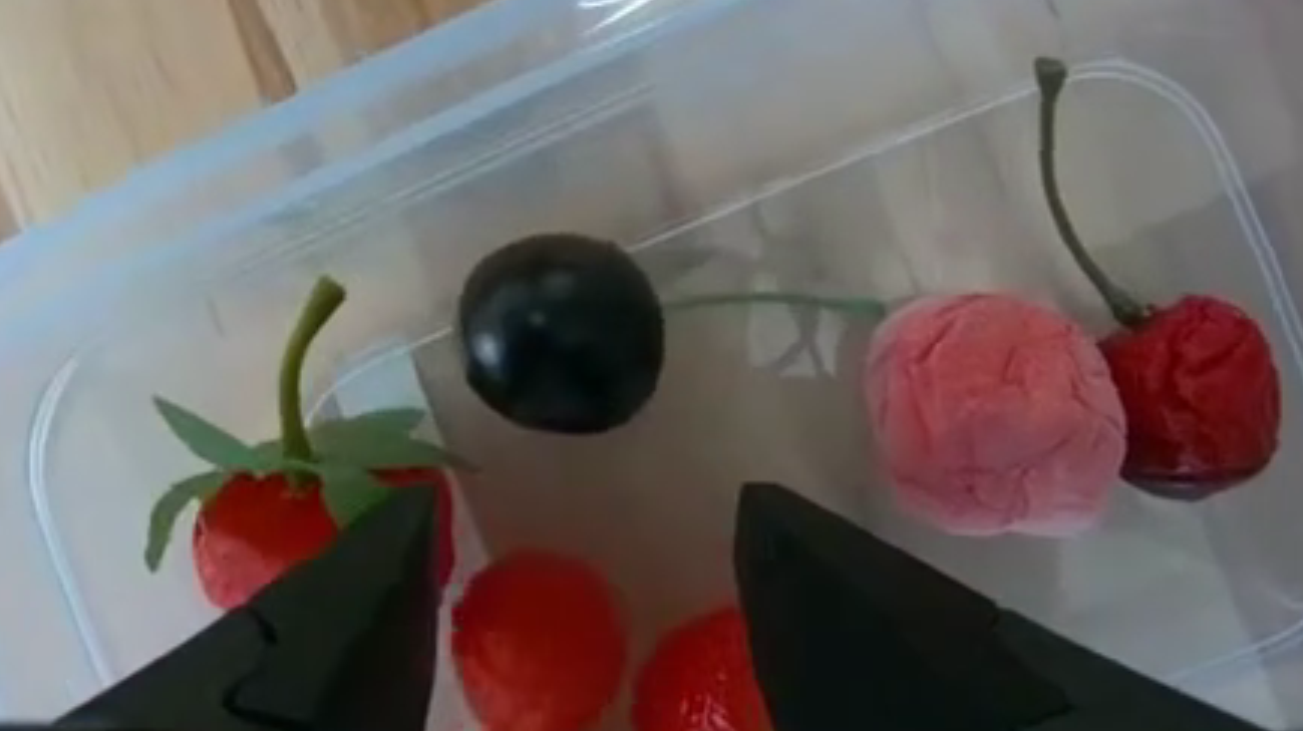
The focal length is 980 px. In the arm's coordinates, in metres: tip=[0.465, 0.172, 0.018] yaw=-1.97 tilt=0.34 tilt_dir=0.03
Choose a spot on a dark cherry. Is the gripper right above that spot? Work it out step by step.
Dark cherry: at (561, 320)
Where the gripper would land: (621, 491)
Offset right in the image ≈ -0.007 m
Offset up in the image ≈ 0.024 m
Image right, in the arm's axes = (cos(yaw), sin(yaw)) = (cos(-1.97), sin(-1.97)) = (-0.389, -0.921)
Image up, in the arm's axes = (-sin(yaw), cos(yaw)) = (0.921, -0.389)
Move = offset right × image right + offset up × image up = -0.007 × (-0.389, -0.921) + 0.024 × (0.921, -0.389) = (0.025, -0.003) m
New position = tip + move = (0.465, 0.172) + (0.025, -0.003) = (0.490, 0.169) m
Length of the move = √(0.025² + (-0.003)²) = 0.025 m
Lined up (within 0.02 m)? 0.025 ≥ 0.02, so no
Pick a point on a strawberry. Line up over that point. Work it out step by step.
Strawberry: at (534, 615)
Where the gripper would land: (621, 491)
Offset right in the image ≈ -0.011 m
Offset up in the image ≈ -0.013 m
Image right, in the arm's axes = (cos(yaw), sin(yaw)) = (cos(-1.97), sin(-1.97)) = (-0.389, -0.921)
Image up, in the arm's axes = (-sin(yaw), cos(yaw)) = (0.921, -0.389)
Move = offset right × image right + offset up × image up = -0.011 × (-0.389, -0.921) + (-0.013) × (0.921, -0.389) = (-0.008, 0.015) m
New position = tip + move = (0.465, 0.172) + (-0.008, 0.015) = (0.457, 0.187) m
Length of the move = √((-0.008)² + 0.015²) = 0.017 m
Lined up to begin with (within 0.02 m)? 0.017 < 0.02, so yes
